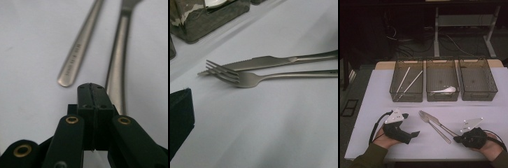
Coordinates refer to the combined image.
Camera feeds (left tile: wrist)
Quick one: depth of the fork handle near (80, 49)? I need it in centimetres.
It's about 13cm away.
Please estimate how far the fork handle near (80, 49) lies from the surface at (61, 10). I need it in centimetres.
It's about 5cm.
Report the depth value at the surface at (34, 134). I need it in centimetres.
Approximately 11cm.
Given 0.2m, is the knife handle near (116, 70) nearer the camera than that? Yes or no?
Yes.
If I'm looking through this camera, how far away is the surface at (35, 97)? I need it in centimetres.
I'd say 12cm.
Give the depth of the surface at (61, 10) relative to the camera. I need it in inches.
About 6in.
